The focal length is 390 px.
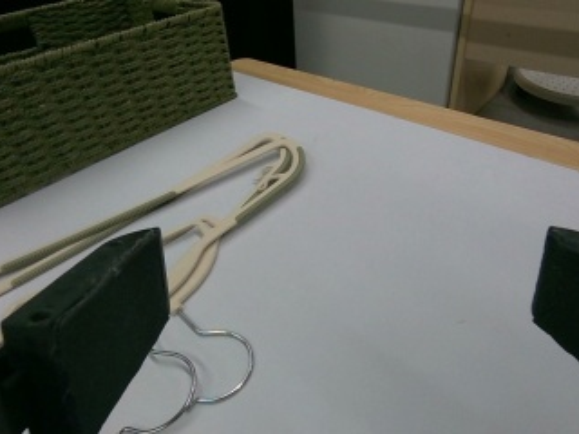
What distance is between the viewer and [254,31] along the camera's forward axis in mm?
1540

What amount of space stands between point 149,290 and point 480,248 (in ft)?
0.90

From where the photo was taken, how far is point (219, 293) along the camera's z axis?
29.0 cm

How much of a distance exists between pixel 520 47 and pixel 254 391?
4.748ft

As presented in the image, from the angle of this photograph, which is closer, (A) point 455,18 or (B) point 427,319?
(B) point 427,319

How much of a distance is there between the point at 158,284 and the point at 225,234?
255 millimetres

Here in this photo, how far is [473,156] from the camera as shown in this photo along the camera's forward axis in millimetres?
386

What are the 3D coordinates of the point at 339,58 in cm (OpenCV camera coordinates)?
(22.3, -70.1, 172.7)

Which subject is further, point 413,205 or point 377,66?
point 377,66

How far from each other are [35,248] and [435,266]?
1.098 ft

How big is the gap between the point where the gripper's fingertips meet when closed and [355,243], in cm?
20.5

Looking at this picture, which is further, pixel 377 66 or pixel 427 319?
pixel 377 66

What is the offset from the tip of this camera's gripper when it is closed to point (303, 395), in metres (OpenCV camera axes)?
(-0.008, 0.095, 0.113)

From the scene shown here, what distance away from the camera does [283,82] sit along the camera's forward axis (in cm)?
62.3

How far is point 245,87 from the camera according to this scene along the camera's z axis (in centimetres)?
58.7

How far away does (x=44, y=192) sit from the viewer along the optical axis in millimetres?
422

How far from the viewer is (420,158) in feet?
1.29

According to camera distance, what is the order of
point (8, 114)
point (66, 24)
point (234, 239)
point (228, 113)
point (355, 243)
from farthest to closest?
point (66, 24)
point (228, 113)
point (8, 114)
point (234, 239)
point (355, 243)

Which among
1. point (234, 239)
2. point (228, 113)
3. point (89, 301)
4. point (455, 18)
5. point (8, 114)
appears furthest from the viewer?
point (455, 18)

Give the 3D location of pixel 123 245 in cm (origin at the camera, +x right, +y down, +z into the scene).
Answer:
(-3.3, 0.6, 8.1)

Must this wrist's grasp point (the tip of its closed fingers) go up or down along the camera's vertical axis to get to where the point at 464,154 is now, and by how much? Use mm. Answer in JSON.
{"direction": "up", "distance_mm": 70}

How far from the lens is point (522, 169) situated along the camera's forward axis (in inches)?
14.21

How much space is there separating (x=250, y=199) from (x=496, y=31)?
131.3 centimetres

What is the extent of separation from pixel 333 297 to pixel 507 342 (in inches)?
4.44

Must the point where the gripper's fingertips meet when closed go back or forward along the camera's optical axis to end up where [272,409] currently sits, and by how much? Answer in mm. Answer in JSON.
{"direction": "forward", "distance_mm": 109}

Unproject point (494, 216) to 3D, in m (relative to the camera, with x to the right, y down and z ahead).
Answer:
(0.172, -0.001, 0.317)

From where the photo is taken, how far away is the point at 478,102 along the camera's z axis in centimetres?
168.3
